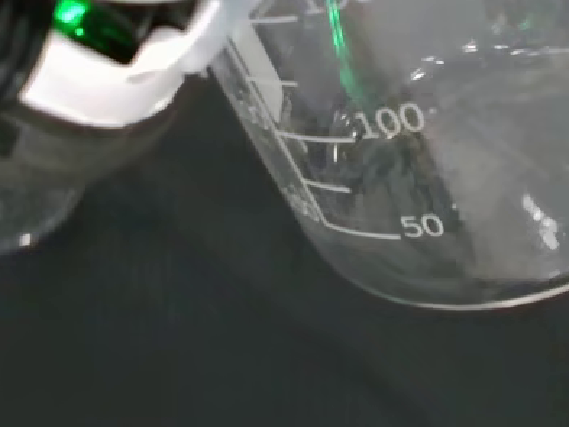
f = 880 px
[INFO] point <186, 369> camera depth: 27 centimeters
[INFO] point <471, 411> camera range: 29 centimeters
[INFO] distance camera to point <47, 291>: 27 centimeters
